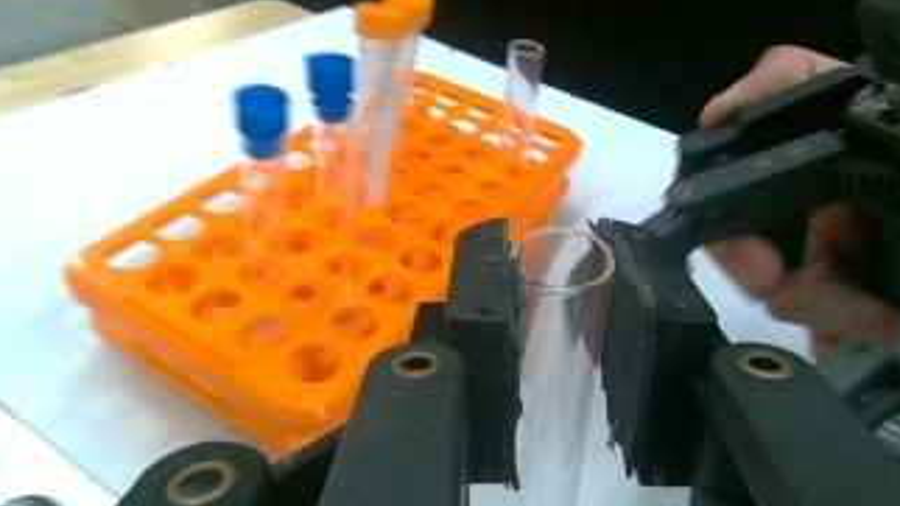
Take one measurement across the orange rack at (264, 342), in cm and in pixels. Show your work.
True size ≈ 24.2 cm
Edge pixels: (152, 368), (574, 137)
Size in the image = √((574 − 152)² + (368 − 137)²) = 481 px
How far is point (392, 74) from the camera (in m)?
0.253
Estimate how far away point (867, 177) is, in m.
0.166
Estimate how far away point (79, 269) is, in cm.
22.2
